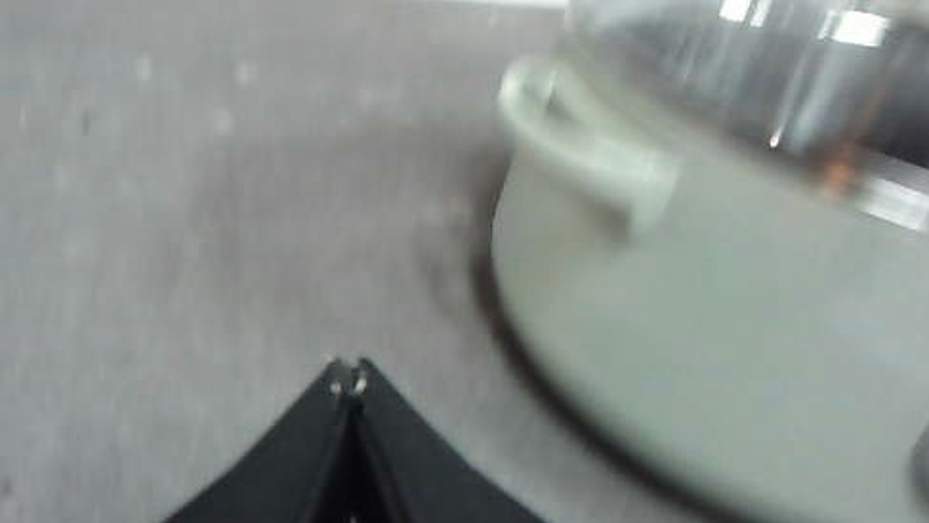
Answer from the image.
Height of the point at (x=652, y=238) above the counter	10.0cm
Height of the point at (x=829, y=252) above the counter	12.1cm
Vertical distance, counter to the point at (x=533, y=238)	6.5cm
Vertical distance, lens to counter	24.3cm
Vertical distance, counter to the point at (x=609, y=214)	10.0cm
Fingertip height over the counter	15.0cm
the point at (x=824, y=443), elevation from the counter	6.0cm
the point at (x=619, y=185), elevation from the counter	11.7cm
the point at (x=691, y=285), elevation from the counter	9.2cm
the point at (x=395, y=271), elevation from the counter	0.0cm
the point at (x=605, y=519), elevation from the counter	0.0cm
